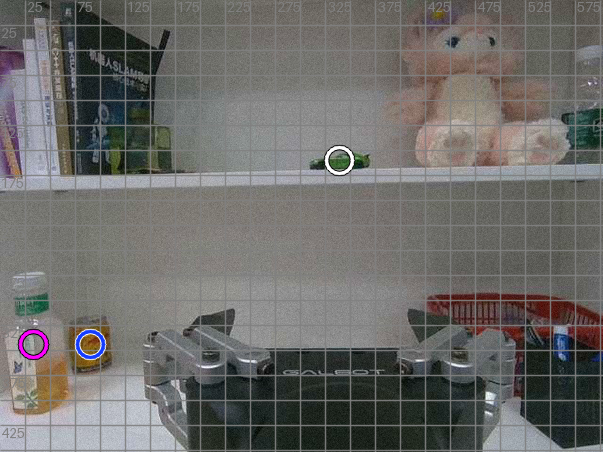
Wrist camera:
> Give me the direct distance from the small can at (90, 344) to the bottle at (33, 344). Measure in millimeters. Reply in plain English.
Measured point to point, the small can at (90, 344) and the bottle at (33, 344) are 129mm apart.
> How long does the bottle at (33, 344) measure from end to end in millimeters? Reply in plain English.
Judging from the image, the bottle at (33, 344) is about 208mm long.
